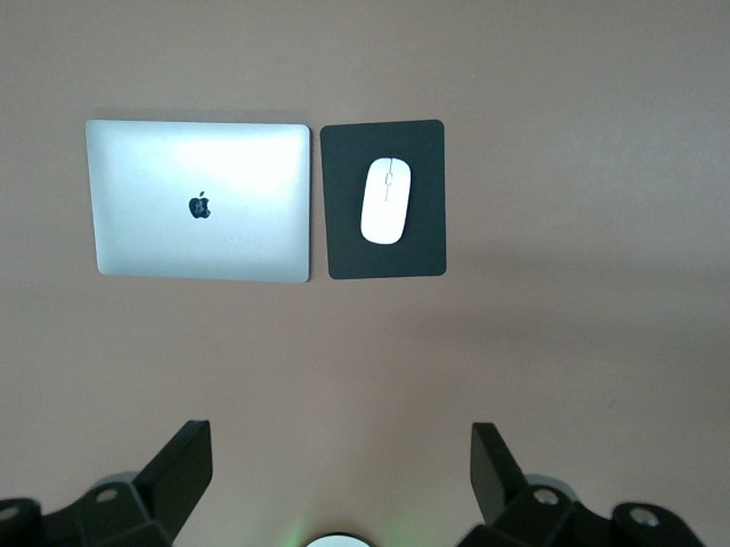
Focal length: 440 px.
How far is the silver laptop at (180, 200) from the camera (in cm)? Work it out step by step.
Physical size ≈ 30.5 cm
Opposite edges: (91, 198), (310, 203)
Size in pixels = sqrt((310 - 91)^2 + (203 - 198)^2) = 219 px
Depth = focal length * physical size / size in pixels = 440 * 30.5 / 219 = 61.3 cm
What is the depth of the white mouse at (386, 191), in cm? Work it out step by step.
Physical size ≈ 11.3 cm
Opposite edges: (379, 243), (391, 159)
Size in pixels = sqrt((391 - 379)^2 + (243 - 159)^2) = 85 px
Depth = focal length * physical size / size in pixels = 440 * 11.3 / 85 = 58.5 cm
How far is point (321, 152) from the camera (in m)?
0.591
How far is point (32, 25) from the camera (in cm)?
57.2
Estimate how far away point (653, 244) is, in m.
0.602
